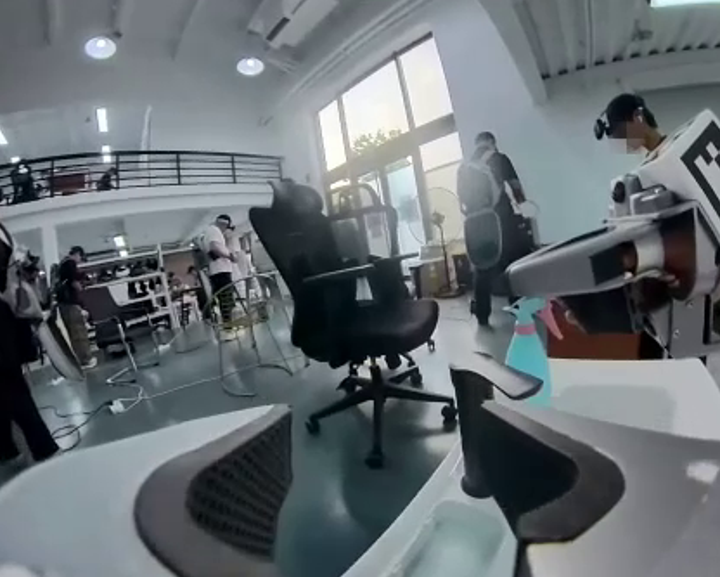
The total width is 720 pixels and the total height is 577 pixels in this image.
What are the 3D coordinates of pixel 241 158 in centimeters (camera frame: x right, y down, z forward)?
(-270.3, -288.8, 527.2)

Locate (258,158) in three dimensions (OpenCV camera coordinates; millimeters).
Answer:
(-2394, -2996, 5528)

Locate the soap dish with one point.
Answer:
(449, 569)

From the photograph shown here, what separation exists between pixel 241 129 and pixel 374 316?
6.16 m

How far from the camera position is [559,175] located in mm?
2527

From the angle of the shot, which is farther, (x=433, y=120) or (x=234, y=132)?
(x=234, y=132)

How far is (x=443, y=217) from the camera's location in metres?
3.65

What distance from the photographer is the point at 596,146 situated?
2142mm

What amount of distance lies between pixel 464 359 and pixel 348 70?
591.2cm

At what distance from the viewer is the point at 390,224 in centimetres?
140.3

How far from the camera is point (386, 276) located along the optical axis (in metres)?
1.41

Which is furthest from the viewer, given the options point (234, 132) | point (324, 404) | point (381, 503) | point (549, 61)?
point (234, 132)

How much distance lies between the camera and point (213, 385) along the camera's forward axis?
184.0 centimetres

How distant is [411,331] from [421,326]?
84mm

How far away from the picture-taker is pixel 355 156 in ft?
15.81

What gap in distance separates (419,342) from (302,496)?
2.287 ft

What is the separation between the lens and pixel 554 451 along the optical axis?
5.9 centimetres

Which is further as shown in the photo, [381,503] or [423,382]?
[423,382]
